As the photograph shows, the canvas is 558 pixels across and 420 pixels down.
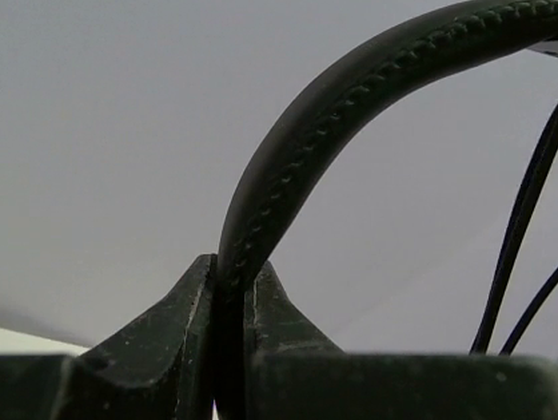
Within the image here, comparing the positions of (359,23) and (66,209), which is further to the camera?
(66,209)

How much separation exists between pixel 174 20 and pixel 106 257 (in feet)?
0.972

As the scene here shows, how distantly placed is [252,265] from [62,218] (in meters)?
0.493

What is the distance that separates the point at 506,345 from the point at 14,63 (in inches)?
27.83

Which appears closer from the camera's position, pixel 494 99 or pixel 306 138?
pixel 306 138

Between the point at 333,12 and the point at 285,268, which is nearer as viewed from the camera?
the point at 333,12

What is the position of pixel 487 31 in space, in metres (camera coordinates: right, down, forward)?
(0.041, -0.035, 0.105)

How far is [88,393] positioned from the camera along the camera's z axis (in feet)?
0.137

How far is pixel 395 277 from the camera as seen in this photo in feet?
2.647

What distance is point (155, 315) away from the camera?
0.326ft

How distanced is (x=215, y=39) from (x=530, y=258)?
57.2 centimetres

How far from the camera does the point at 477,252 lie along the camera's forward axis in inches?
32.27

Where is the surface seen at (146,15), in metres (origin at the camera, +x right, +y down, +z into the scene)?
(-0.111, -0.162, 0.430)

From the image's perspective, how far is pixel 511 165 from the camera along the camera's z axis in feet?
2.292

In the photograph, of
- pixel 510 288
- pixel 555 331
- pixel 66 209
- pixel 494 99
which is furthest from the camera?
pixel 510 288

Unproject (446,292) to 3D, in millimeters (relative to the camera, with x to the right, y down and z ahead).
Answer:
(265, 130, 842)

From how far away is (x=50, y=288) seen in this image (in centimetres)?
61.6

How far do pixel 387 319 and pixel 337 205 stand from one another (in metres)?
0.316

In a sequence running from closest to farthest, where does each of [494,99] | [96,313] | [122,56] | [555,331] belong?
[122,56] → [494,99] → [96,313] → [555,331]

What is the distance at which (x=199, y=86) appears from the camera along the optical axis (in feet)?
1.608

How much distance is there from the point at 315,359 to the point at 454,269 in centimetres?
85.1

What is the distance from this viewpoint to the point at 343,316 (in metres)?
0.842

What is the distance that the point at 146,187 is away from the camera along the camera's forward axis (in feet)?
1.818
